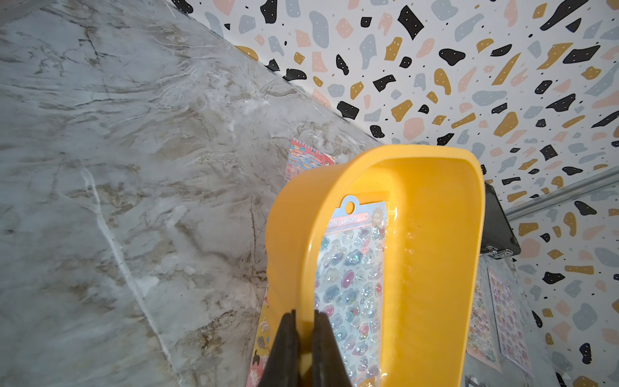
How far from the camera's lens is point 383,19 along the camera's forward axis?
0.391 metres

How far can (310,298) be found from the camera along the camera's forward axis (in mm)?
77

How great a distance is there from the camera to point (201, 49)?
0.378 metres

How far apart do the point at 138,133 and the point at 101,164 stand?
0.055 metres

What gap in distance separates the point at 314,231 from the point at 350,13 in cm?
46.0

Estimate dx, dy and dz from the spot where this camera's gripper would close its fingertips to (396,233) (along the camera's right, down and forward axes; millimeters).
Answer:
(82, -24, 103)

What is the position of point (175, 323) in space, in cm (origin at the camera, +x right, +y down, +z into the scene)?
(-12.5, 10.9, 20.7)

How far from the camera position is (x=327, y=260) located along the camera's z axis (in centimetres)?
15.2

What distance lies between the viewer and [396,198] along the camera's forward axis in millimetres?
189

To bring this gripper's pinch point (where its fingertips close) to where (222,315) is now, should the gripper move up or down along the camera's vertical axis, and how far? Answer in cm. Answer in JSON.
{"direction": "down", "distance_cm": 6.2}

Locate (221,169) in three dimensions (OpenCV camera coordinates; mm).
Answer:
(-117, -41, 298)

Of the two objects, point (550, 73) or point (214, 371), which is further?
point (550, 73)

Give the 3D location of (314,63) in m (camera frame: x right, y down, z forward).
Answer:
(0.018, -0.275, 0.461)

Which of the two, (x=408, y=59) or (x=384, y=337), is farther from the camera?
(x=408, y=59)

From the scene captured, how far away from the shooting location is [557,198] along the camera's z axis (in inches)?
25.25

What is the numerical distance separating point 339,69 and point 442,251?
420 millimetres

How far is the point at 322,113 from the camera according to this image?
18.77 inches

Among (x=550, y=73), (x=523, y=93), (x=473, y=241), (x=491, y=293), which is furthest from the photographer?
(x=491, y=293)

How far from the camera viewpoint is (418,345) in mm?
197

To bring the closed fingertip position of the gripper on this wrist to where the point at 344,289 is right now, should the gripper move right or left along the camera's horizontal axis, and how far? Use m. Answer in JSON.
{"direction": "right", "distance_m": 0.029}

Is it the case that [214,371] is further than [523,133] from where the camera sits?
No

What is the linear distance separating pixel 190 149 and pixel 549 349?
0.938 meters

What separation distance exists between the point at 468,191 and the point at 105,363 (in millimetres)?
307

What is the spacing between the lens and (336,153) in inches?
17.30

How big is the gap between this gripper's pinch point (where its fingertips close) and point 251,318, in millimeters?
172

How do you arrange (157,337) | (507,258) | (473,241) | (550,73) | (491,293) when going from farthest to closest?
(507,258) → (491,293) → (550,73) → (157,337) → (473,241)

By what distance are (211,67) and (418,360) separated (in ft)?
1.550
